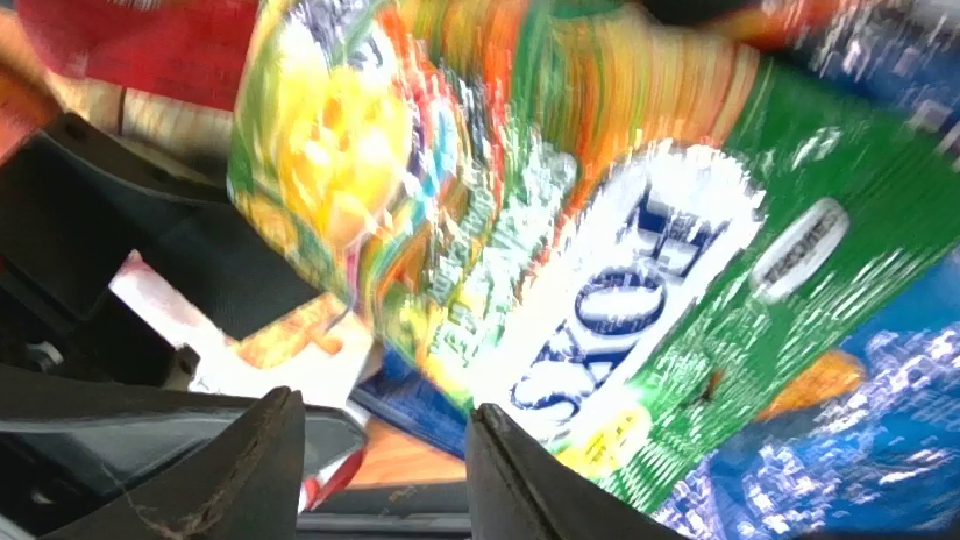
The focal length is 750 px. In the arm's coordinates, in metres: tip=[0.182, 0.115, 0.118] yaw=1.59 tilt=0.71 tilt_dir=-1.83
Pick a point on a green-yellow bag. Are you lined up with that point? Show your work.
Green-yellow bag: pixel (523, 204)
Going straight down, the gripper lands at: (460, 337)
Offset right in the picture ≈ 0.006 m
Offset up in the picture ≈ 0.031 m
Picture right, in the arm's axes = (cos(yaw), sin(yaw)) = (cos(1.59), sin(1.59)) = (-0.019, 1.000)
Picture up, in the arm's axes = (-sin(yaw), cos(yaw)) = (-1.000, -0.019)
Move = offset right × picture right + offset up × picture up = 0.006 × (-0.019, 1.000) + 0.031 × (-1.000, -0.019) = (-0.031, 0.005) m
New position = tip + move = (0.182, 0.115) + (-0.031, 0.005) = (0.151, 0.120) m
Distance to move = √((-0.031)² + 0.005²) = 0.031 m
Lined up (within 0.02 m)? 0.031 ≥ 0.02, so no
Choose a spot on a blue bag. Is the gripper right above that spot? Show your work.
Blue bag: pixel (907, 378)
Going straight down, the gripper lands at: (460, 337)
Offset right in the picture ≈ 0.078 m
Offset up in the picture ≈ 0.007 m (measured in the arm's xy plane; from this camera angle, the point appears below the landing spot)
Picture right, in the arm's axes = (cos(yaw), sin(yaw)) = (cos(1.59), sin(1.59)) = (-0.019, 1.000)
Picture up, in the arm's axes = (-sin(yaw), cos(yaw)) = (-1.000, -0.019)
Move = offset right × picture right + offset up × picture up = 0.078 × (-0.019, 1.000) + 0.007 × (-1.000, -0.019) = (-0.008, 0.078) m
New position = tip + move = (0.182, 0.115) + (-0.008, 0.078) = (0.174, 0.193) m
Distance to move = √((-0.008)² + 0.078²) = 0.078 m
Lined up (within 0.02 m)? 0.078 ≥ 0.02, so no
